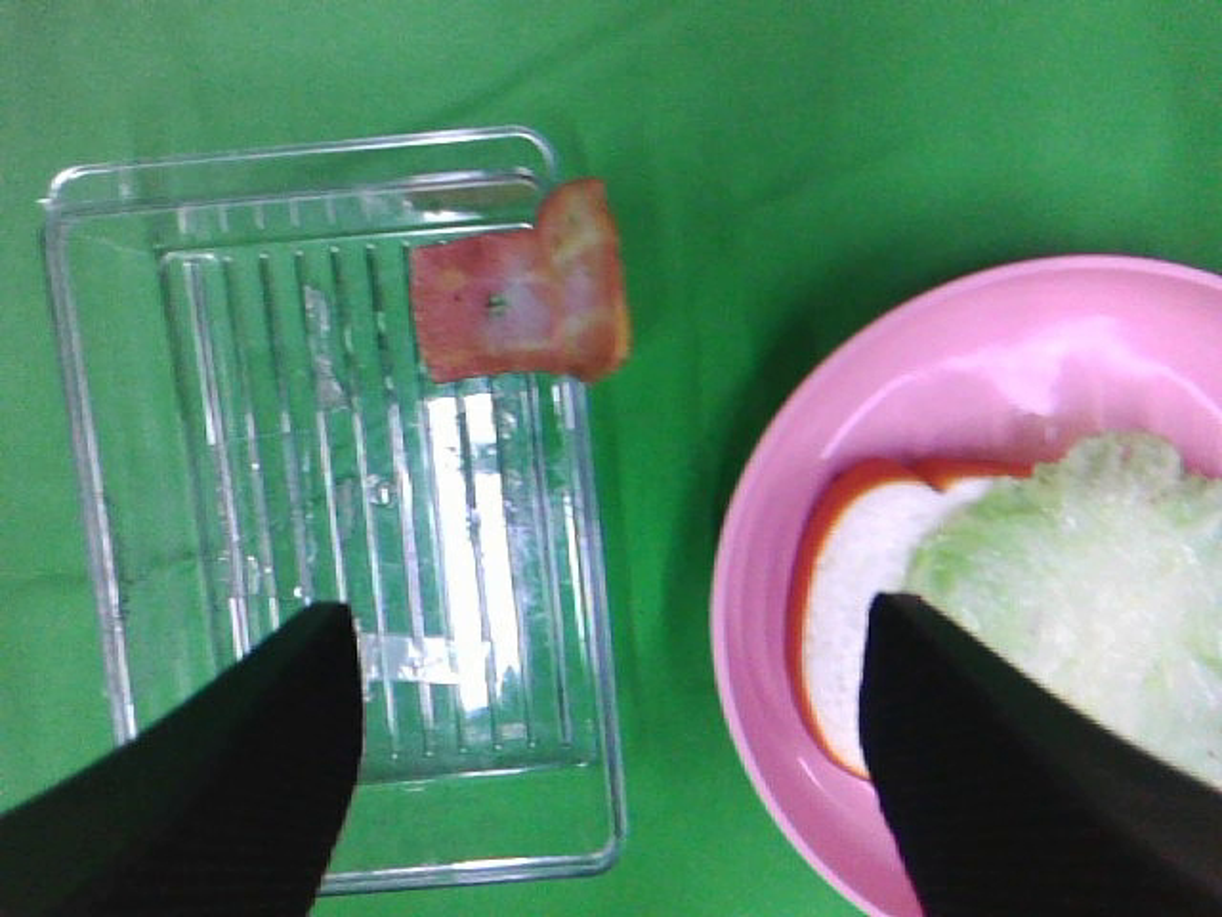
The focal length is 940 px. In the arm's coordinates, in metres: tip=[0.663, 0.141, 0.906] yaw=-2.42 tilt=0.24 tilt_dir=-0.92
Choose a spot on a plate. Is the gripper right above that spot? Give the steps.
Plate: pixel (1020, 358)
Going straight down, the gripper lands at: (587, 456)
Error right in the picture: about 0.131 m
Error up in the picture: about 0.030 m
Picture right, in the arm's axes = (cos(yaw), sin(yaw)) = (cos(-2.42), sin(-2.42)) = (-0.751, -0.661)
Picture up, in the arm's axes = (-sin(yaw), cos(yaw)) = (0.661, -0.751)
Move = error right * picture right + error up * picture up = 0.131 * (-0.751, -0.661) + 0.030 * (0.661, -0.751) = (-0.079, -0.109) m
New position = tip + move = (0.663, 0.141) + (-0.079, -0.109) = (0.584, 0.032) m
Length of the move = sqrt((-0.079)^2 + (-0.109)^2) = 0.135 m
Lined up (within 0.02 m)? 0.135 >= 0.02, so no
